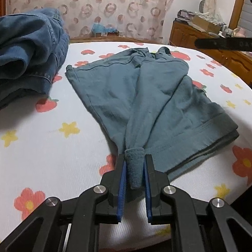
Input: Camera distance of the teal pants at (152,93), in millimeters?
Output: The teal pants at (152,93) sits about 213 mm away.
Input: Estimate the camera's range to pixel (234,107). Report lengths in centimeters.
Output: That's 26.0 cm.
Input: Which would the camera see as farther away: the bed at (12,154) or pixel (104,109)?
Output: Pixel (104,109).
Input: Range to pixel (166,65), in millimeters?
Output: It's 279 mm away.
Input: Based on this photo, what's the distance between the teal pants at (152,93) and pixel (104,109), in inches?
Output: approx 2.8 in
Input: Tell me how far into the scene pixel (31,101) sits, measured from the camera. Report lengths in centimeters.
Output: It's about 19.7 cm away.
